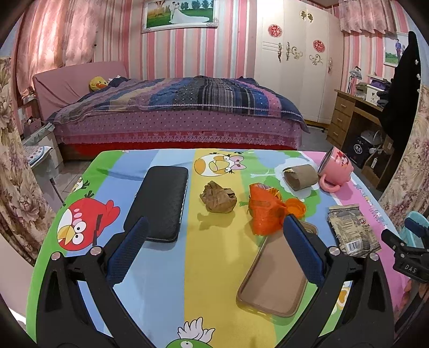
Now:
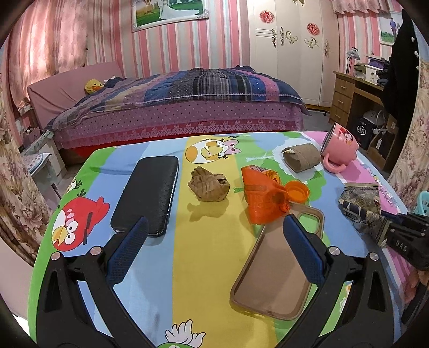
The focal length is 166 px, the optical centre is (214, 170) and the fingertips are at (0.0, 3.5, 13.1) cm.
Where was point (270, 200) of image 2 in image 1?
[273, 214]
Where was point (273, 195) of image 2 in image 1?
[276, 210]
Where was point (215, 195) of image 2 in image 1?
[225, 207]
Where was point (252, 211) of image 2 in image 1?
[257, 224]
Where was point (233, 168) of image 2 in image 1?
[238, 183]
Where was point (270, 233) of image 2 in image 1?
[272, 242]
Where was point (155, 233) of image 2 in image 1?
[167, 239]
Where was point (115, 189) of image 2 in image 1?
[125, 193]
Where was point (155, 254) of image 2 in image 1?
[166, 258]
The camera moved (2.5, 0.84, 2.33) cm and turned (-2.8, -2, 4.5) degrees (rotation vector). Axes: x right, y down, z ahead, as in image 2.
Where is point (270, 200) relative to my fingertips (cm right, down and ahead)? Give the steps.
Same point in image 1: (273, 214)
Lens distortion: too large to triangulate
Estimated depth ≈ 18.5 cm
Right of the camera ≈ 6.6 cm
Down from the camera ≈ 3.5 cm
From the fingertips = (right, down, depth) − fingertips = (6.6, 3.5, 18.5) − (0.0, 3.5, 13.1) = (6.6, 0.0, 5.4) cm
Is that point where the fingertips would close? no
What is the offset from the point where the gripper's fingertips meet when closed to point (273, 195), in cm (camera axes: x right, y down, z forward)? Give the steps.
Same point in image 1: (276, 210)
Lens distortion: too large to triangulate
Estimated depth ≈ 18.5 cm
Right of the camera ≈ 7.0 cm
Down from the camera ≈ 2.9 cm
From the fingertips = (right, down, depth) − fingertips = (7.0, 2.9, 18.5) − (0.0, 3.5, 13.1) = (7.0, -0.6, 5.4) cm
Is that point where the fingertips would close? no
